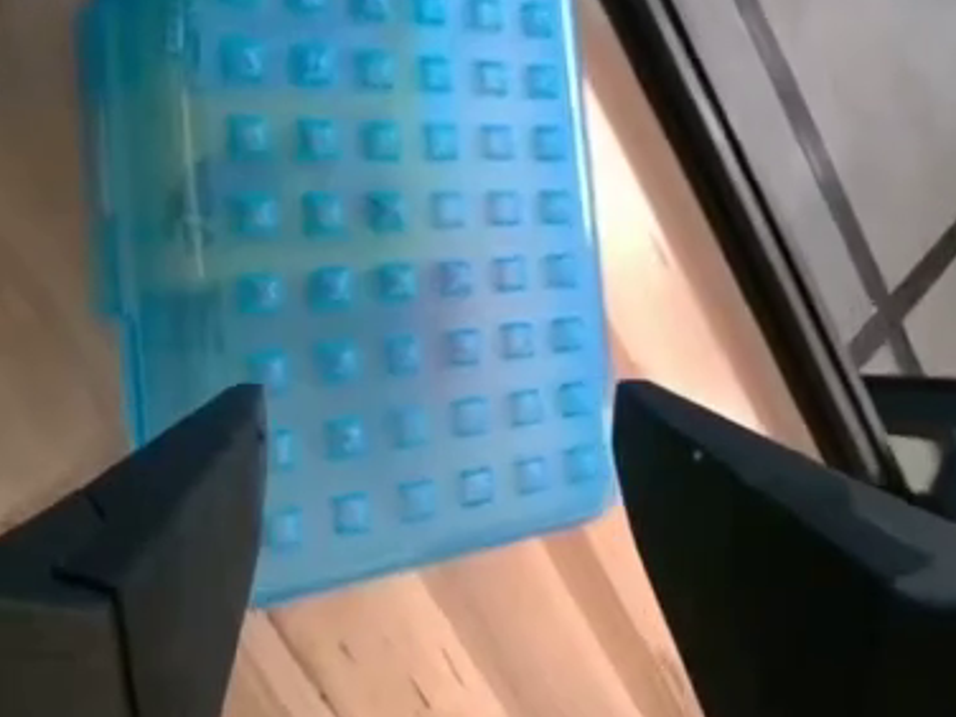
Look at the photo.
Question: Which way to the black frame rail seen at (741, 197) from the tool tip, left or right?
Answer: right

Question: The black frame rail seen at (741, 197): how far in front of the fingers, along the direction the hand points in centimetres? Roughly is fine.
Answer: about 24 centimetres

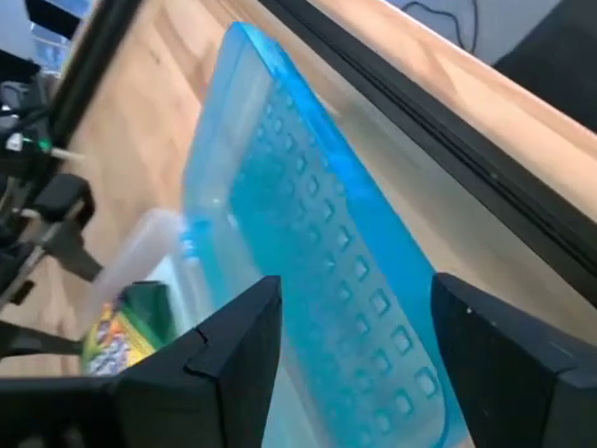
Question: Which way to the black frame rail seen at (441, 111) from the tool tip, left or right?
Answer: right

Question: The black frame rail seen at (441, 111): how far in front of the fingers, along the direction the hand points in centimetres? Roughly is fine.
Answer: about 10 centimetres

